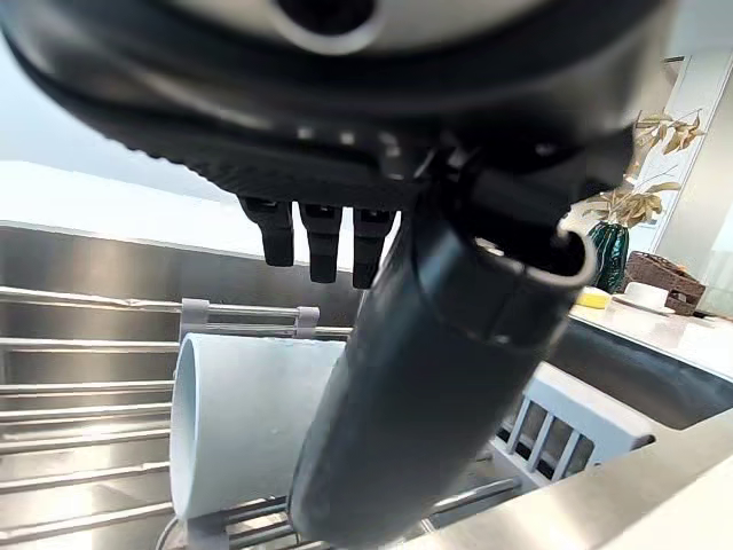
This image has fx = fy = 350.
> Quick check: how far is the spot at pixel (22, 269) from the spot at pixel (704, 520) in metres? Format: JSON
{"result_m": 0.466}
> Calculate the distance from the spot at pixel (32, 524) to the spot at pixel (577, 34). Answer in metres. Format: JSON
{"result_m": 0.243}
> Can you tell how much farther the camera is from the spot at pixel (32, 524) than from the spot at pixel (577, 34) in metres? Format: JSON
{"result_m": 0.106}
